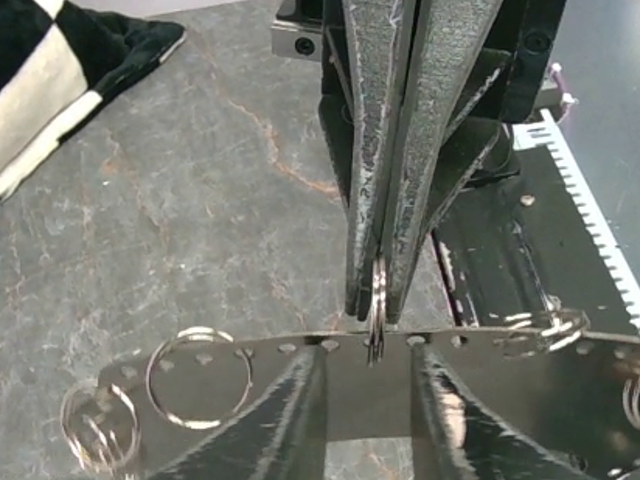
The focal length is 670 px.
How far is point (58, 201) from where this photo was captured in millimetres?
602

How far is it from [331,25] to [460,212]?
36.5cm

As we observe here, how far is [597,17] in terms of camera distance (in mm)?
678

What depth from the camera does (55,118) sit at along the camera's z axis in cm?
65.5

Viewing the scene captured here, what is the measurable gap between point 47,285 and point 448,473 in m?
0.507

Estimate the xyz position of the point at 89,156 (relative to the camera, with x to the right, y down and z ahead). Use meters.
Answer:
(-0.210, -0.076, 0.639)

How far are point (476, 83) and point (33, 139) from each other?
56.2 cm

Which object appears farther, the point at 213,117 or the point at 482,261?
the point at 213,117

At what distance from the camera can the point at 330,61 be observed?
0.618 ft

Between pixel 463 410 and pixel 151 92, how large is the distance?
646 mm

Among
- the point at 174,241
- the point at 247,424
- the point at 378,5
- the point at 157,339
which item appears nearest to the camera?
the point at 247,424

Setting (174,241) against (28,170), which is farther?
(28,170)

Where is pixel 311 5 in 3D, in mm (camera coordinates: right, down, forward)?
(-2, -66, 194)

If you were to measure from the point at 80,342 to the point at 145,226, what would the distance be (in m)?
0.116

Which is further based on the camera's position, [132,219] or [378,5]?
[132,219]

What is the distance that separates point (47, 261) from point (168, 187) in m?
0.115

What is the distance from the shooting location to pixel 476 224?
0.515 meters

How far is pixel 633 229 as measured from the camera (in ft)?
1.603

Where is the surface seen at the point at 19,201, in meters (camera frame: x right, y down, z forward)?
(-0.260, -0.033, 0.609)

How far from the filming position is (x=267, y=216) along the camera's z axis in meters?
0.555

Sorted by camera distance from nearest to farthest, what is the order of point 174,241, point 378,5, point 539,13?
point 378,5 → point 539,13 → point 174,241

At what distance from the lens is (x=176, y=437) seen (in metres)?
0.183

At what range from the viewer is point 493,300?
0.466 meters
